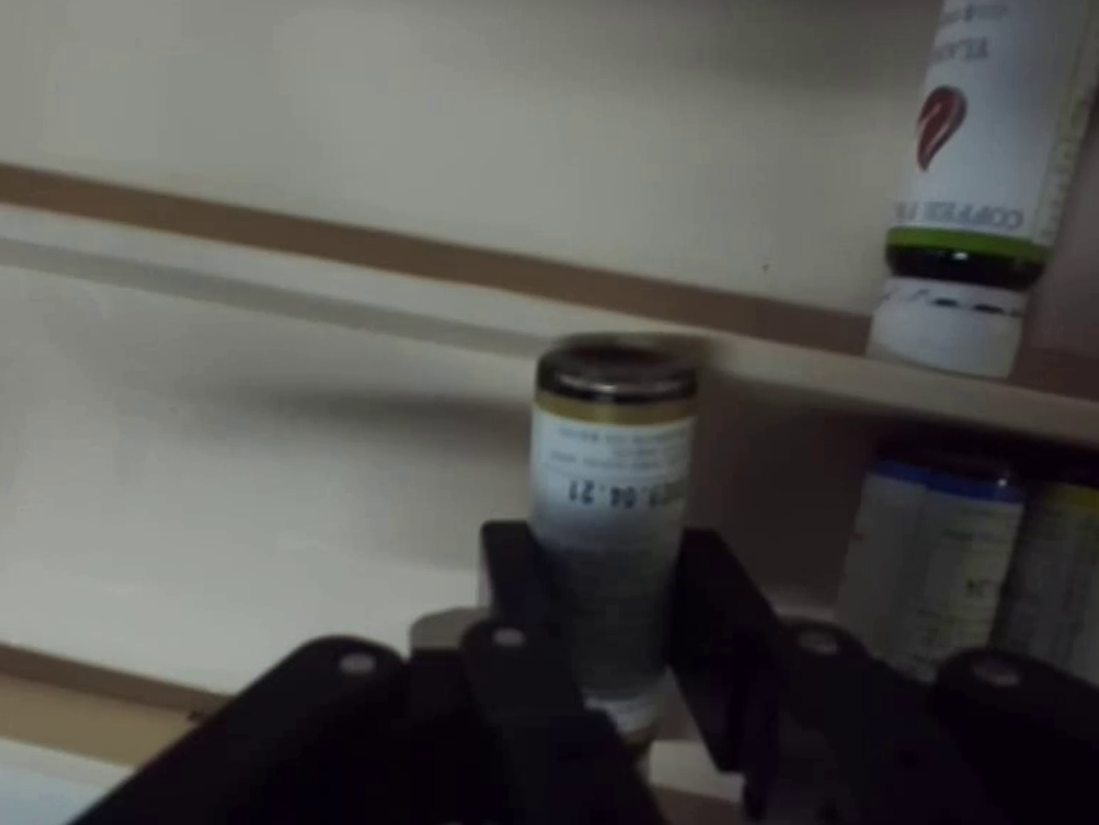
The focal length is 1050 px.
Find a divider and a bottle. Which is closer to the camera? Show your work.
Divider: at (138, 250), depth ≈ 17.6 cm
Bottle: at (617, 476), depth ≈ 15.3 cm
Comparison: 15.3 < 17.6
Answer: bottle
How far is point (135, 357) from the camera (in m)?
0.197
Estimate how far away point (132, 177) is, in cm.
19.3
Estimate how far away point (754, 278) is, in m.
0.185
